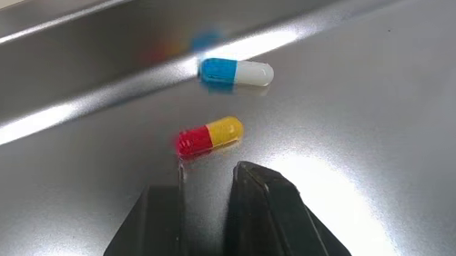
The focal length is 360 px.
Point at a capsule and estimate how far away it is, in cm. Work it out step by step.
Position in the image: (225, 131)
Endpoints: (176, 147), (242, 125)
Span in pixels = √((242 − 176)² + (147 − 125)²) = 70 px
Real span ≈ 2.1 cm
Distance from the camera = focal length × real span ÷ span in pixels = 360 × 2.1 ÷ 70 = 10.8 cm
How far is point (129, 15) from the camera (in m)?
0.10
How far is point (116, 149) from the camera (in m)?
0.11
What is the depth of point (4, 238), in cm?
10.1
